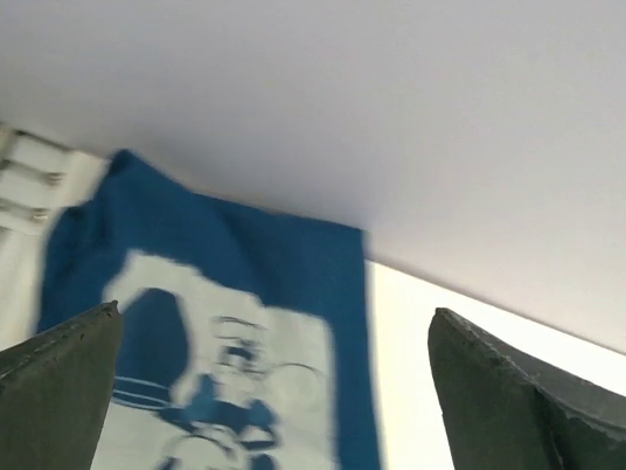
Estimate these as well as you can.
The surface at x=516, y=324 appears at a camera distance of 514 millimeters.
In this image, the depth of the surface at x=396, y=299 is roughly 452 millimeters.
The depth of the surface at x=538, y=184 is 311 millimeters.
